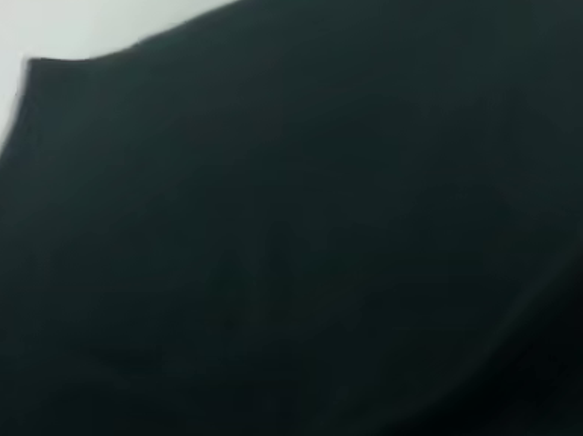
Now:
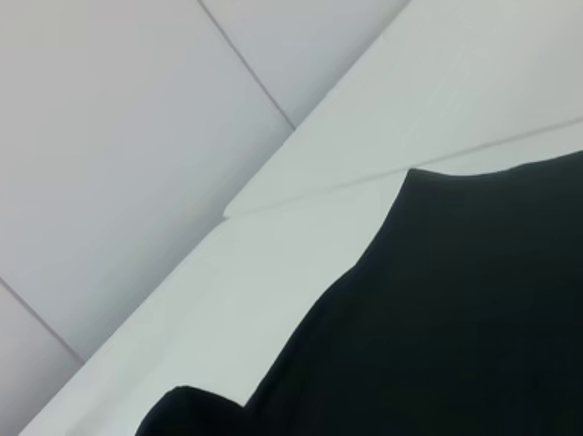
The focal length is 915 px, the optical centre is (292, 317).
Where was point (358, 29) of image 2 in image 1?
out of view
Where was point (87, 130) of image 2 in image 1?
out of view
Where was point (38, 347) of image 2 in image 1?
out of view
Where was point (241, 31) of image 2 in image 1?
out of view
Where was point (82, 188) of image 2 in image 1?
out of view
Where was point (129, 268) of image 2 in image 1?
out of view
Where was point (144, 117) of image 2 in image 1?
out of view
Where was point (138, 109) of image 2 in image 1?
out of view
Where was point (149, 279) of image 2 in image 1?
out of view
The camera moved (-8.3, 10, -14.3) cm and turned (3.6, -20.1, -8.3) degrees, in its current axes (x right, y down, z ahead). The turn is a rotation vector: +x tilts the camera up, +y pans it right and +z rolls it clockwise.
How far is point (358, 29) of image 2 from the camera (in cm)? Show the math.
In image 1: out of view, so can't triangulate
Depth ≈ 119.3 cm
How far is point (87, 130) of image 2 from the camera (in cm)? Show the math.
In image 1: out of view, so can't triangulate
Depth ≈ 100.4 cm
